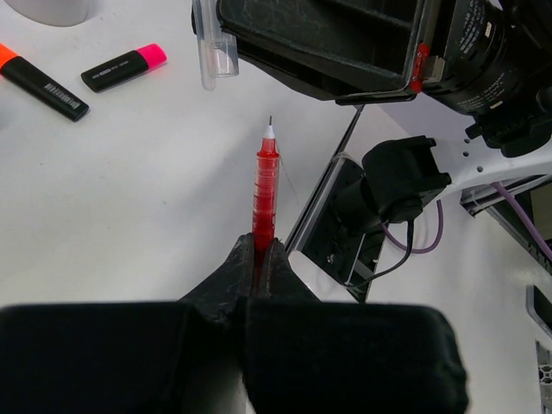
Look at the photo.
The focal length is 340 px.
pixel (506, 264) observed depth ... 68.7 centimeters.
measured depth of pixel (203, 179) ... 38.9 centimeters.
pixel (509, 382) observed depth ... 53.1 centimeters.
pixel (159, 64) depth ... 41.7 centimeters.
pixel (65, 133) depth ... 32.8 centimeters.
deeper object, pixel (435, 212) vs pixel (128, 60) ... Pixel (435, 212).
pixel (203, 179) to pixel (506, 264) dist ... 64.7 centimeters.
